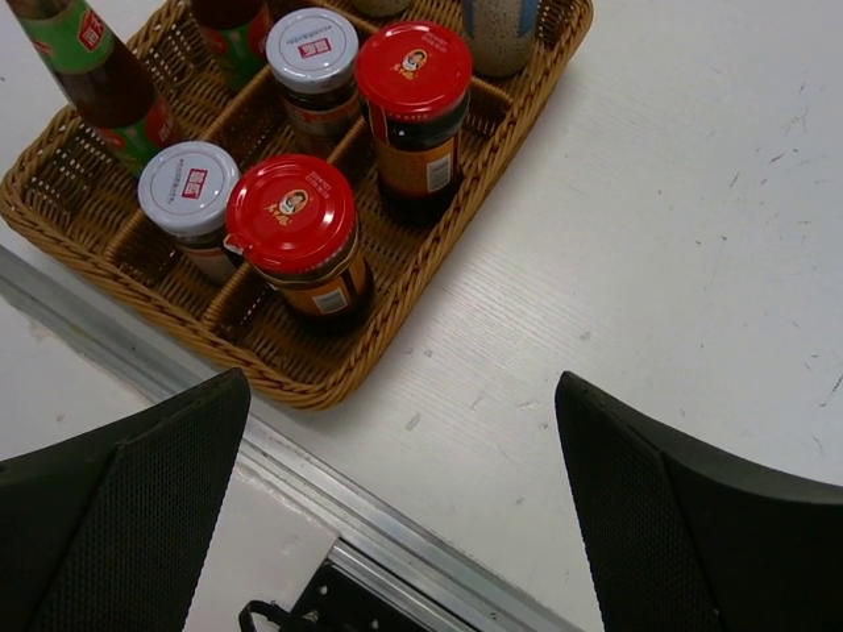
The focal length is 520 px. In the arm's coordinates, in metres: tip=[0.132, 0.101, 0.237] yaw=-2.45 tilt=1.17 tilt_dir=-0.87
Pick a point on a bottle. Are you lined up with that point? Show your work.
Bottle: at (103, 79)
Spot straight below the gripper: (416, 437)
Error right in the image ≈ -0.188 m
Error up in the image ≈ 0.200 m
Image right, in the arm's axes = (cos(yaw), sin(yaw)) = (cos(-2.45), sin(-2.45)) = (-0.770, -0.638)
Image up, in the arm's axes = (-sin(yaw), cos(yaw)) = (0.638, -0.770)
Move = error right * image right + error up * image up = -0.188 * (-0.770, -0.638) + 0.200 * (0.638, -0.770) = (0.272, -0.034) m
Target = tip + move = (0.132, 0.101) + (0.272, -0.034) = (0.404, 0.067) m
Distance to move = sqrt(0.272^2 + (-0.034)^2) = 0.274 m
Lined up (within 0.02 m)? 0.274 >= 0.02, so no
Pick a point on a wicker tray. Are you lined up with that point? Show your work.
Wicker tray: at (66, 196)
Spot straight below the gripper: (416, 437)
Error right in the image ≈ -0.272 m
Error up in the image ≈ 0.177 m
Image right, in the arm's axes = (cos(yaw), sin(yaw)) = (cos(-2.45), sin(-2.45)) = (-0.770, -0.638)
Image up, in the arm's axes = (-sin(yaw), cos(yaw)) = (0.638, -0.770)
Move = error right * image right + error up * image up = -0.272 * (-0.770, -0.638) + 0.177 * (0.638, -0.770) = (0.322, 0.037) m
Target = tip + move = (0.132, 0.101) + (0.322, 0.037) = (0.454, 0.138) m
Distance to move = sqrt(0.322^2 + 0.037^2) = 0.324 m
Lined up (within 0.02 m)? 0.324 >= 0.02, so no
